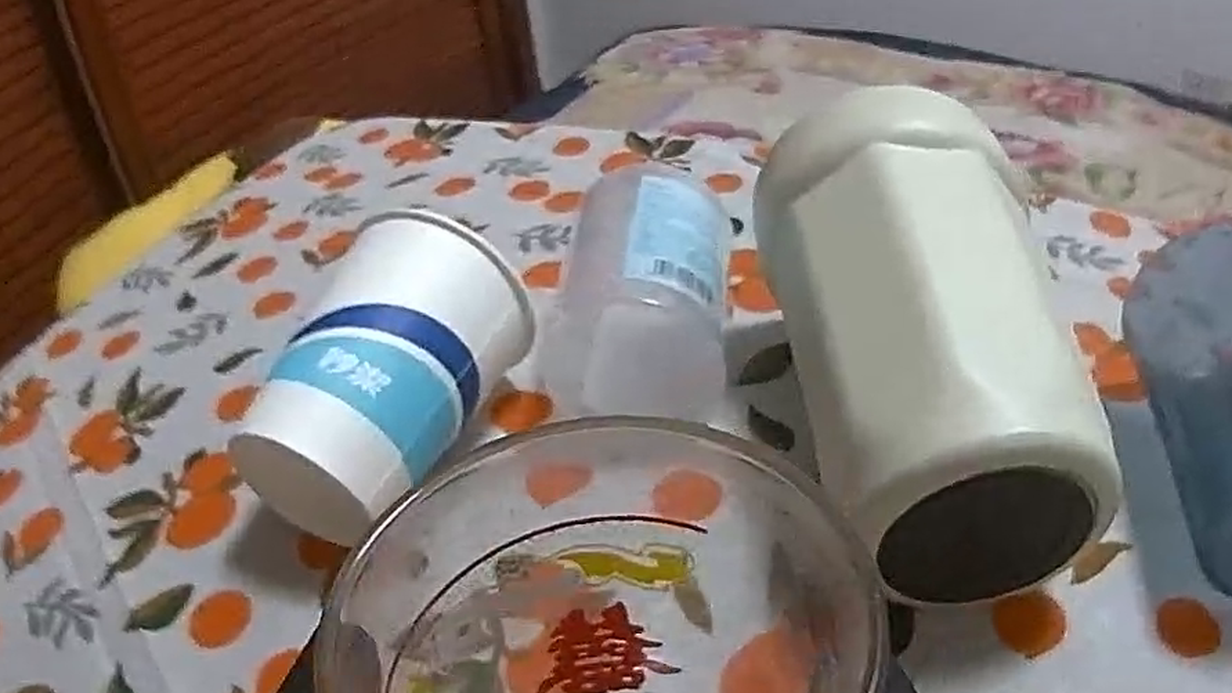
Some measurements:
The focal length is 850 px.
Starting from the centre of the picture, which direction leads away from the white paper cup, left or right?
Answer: Right.
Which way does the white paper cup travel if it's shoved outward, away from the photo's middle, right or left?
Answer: Left.
